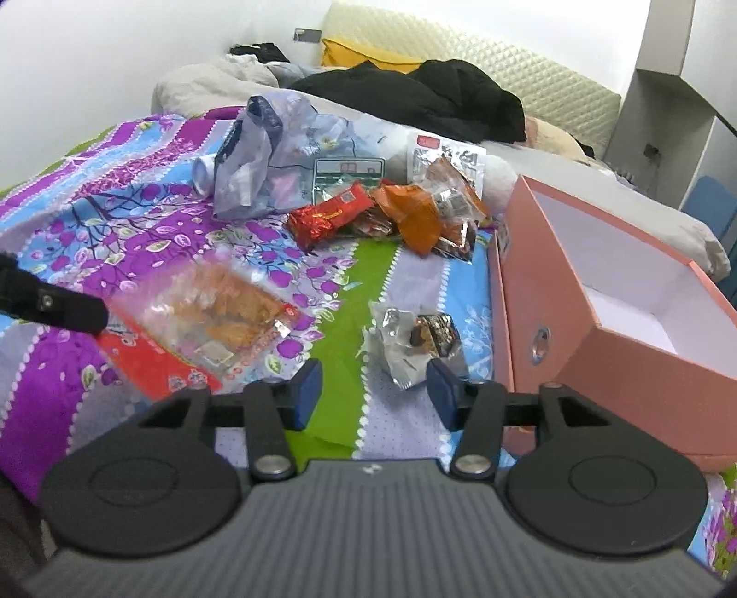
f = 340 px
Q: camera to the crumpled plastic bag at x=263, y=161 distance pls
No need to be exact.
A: 12 inches
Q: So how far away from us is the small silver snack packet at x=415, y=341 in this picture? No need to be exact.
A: 10 inches
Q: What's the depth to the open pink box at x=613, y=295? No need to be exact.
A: 17 inches
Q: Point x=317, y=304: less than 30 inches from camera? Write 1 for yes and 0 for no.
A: 1
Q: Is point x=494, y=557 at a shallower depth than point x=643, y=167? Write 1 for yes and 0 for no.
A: 1
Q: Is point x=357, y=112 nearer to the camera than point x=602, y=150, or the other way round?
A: point x=357, y=112
